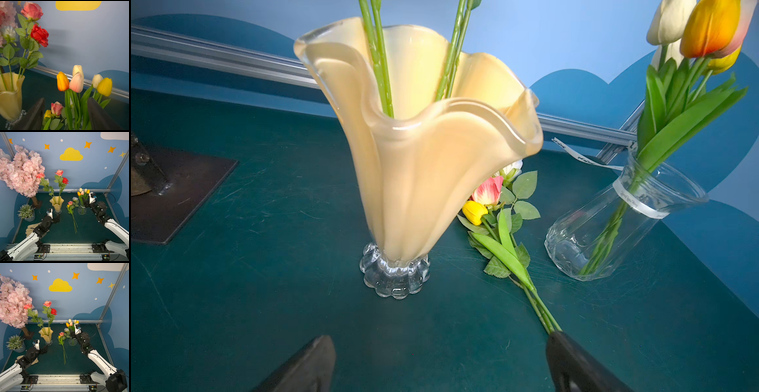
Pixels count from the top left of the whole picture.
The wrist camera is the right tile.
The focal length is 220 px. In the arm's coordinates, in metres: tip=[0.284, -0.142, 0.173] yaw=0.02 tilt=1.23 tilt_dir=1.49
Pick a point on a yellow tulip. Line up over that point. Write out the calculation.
Yellow tulip: pixel (474, 213)
Going straight down, the gripper lands at: (393, 384)
Gap right in the image ~ 0.092 m
Gap up in the image ~ 0.202 m
Image right, in the arm's axes = (cos(yaw), sin(yaw)) = (cos(0.02), sin(0.02)) = (1.000, 0.020)
Image up, in the arm's axes = (-sin(yaw), cos(yaw)) = (-0.020, 1.000)
Move = gap right * image right + gap up * image up = 0.092 * (1.000, 0.020) + 0.202 * (-0.020, 1.000) = (0.088, 0.204) m
New position = tip + move = (0.284, -0.142) + (0.088, 0.204) = (0.372, 0.062) m
Distance to move = sqrt(0.088**2 + 0.204**2) = 0.222 m
Lined up to begin with (within 0.02 m)? 0.222 >= 0.02, so no
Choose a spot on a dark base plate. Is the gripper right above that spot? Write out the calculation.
Dark base plate: pixel (182, 190)
Going straight down, the gripper lands at: (393, 384)
Gap right in the image ~ -0.280 m
Gap up in the image ~ 0.168 m
Image right, in the arm's axes = (cos(yaw), sin(yaw)) = (cos(0.02), sin(0.02)) = (1.000, 0.020)
Image up, in the arm's axes = (-sin(yaw), cos(yaw)) = (-0.020, 1.000)
Move = gap right * image right + gap up * image up = -0.280 * (1.000, 0.020) + 0.168 * (-0.020, 1.000) = (-0.283, 0.162) m
New position = tip + move = (0.284, -0.142) + (-0.283, 0.162) = (0.001, 0.020) m
Distance to move = sqrt((-0.283)**2 + 0.162**2) = 0.326 m
Lined up (within 0.02 m)? 0.326 >= 0.02, so no
